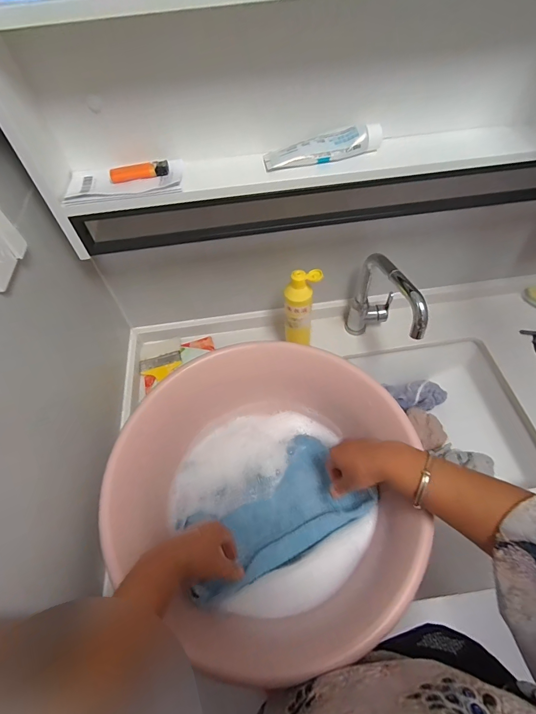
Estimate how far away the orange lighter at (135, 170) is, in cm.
50.6
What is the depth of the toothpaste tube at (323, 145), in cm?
50.4
